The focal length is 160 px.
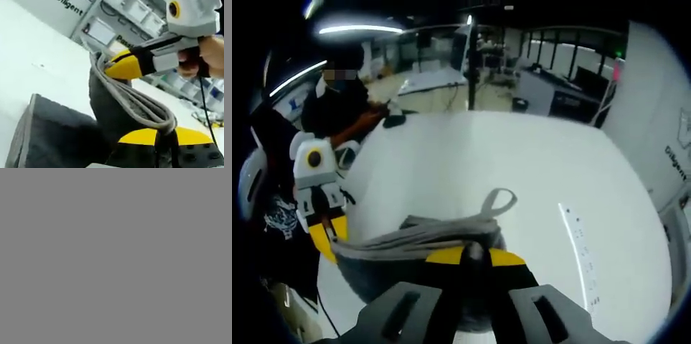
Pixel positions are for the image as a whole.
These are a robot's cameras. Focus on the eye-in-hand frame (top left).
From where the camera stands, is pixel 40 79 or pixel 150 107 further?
pixel 40 79

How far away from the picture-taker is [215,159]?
0.200ft

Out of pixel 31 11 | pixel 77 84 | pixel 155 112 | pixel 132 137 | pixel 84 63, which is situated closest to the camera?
pixel 132 137

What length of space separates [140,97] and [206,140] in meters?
0.077

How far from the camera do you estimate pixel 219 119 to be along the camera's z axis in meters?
1.155

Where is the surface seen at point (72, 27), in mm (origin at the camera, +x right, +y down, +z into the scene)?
(-709, -904, 2526)

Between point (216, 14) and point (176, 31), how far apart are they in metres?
0.074

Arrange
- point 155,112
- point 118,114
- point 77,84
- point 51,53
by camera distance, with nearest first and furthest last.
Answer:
point 155,112 < point 118,114 < point 77,84 < point 51,53

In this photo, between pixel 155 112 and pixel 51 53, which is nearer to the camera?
pixel 155 112

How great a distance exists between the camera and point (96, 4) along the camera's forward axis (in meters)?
1.872

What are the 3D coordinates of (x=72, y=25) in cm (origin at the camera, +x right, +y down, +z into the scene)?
(-72.2, -92.5, 251.0)

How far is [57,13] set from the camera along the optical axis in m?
2.350

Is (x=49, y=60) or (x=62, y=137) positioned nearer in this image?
(x=62, y=137)

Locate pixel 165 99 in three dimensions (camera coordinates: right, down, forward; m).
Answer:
(0.369, 0.110, 1.071)

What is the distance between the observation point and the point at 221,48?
20.2 cm

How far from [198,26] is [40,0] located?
8.750 ft

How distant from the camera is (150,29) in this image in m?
2.207

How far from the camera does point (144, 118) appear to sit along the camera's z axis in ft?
0.416

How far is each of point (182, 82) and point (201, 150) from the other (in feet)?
10.686

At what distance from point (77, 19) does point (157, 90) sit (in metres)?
1.940

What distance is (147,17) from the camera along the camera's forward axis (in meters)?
2.113

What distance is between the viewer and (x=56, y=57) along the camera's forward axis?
0.568m

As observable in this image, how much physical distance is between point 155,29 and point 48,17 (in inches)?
69.79
